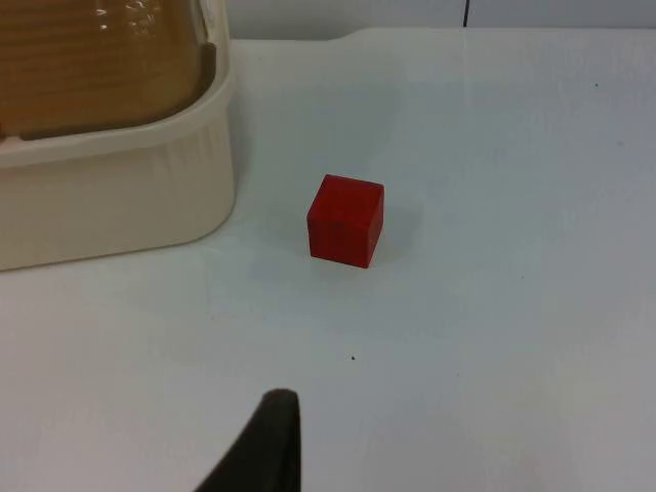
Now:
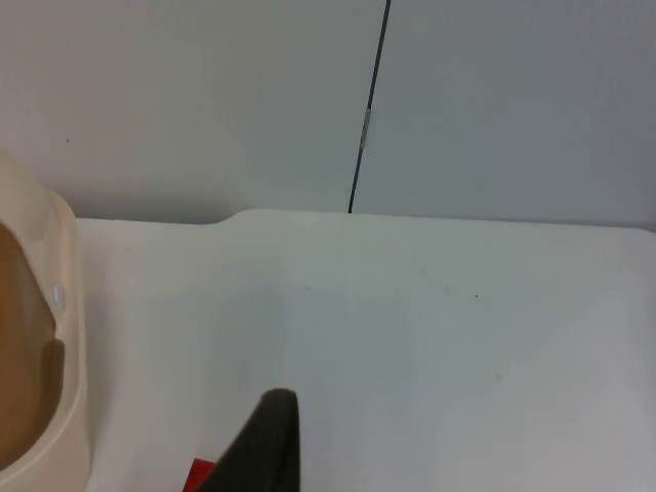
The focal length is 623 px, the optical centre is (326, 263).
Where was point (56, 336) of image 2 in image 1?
[209, 41]
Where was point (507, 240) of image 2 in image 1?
[629, 45]
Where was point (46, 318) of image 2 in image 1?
[202, 24]
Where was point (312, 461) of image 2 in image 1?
[431, 203]
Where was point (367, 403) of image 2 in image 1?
[484, 164]
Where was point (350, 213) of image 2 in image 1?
[464, 27]
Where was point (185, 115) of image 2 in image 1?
out of view
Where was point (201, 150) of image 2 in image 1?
out of view
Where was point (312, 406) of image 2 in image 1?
[430, 166]
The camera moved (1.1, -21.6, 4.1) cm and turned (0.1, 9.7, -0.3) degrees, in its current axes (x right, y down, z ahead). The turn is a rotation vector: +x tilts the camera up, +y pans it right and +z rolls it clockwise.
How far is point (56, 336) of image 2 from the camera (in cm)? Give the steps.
Same point in image 1: (209, 41)
Lens distortion: small
With the camera's turn undone = (209, 41) rotated by (-0.1, -9.7, 0.3) degrees = (96, 31)
Parallax in y = 31 - 336 = -305 px
Pixels from centre = 31 - 263 = -232 px
Depth = (focal length * move down - pixels from centre * move ahead) / parallax = (623 * (-21.6) - (-232) * 4.1) / (-305) = (-13456.8 - (-951.2)) / (-305) = -12505.6 / (-305) = 41.0 cm
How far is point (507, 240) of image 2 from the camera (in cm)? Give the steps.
Same point in image 1: (629, 45)
Lens distortion: small
With the camera's turn undone = (629, 45) rotated by (-0.1, -9.7, 0.3) degrees = (508, 61)
Parallax in y = 61 - 240 = -179 px
Pixels from centre = 61 - 263 = -202 px
Depth = (focal length * move down - pixels from centre * move ahead) / parallax = (623 * (-21.6) - (-202) * 4.1) / (-179) = (-13456.8 - (-828.2)) / (-179) = -12628.6 / (-179) = 70.6 cm
